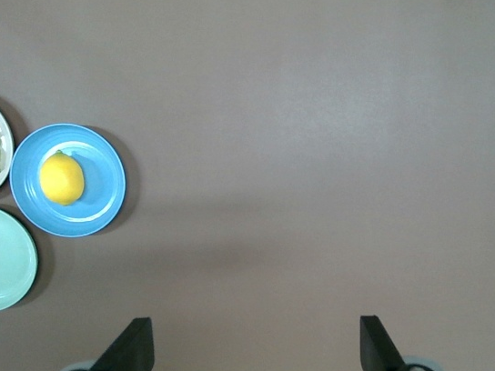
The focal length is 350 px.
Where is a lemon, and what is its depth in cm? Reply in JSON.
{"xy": [62, 178], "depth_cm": 56.6}
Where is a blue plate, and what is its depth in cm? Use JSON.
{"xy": [96, 201], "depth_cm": 62.7}
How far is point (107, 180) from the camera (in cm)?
62.2
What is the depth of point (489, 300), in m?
0.664
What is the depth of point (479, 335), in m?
0.673
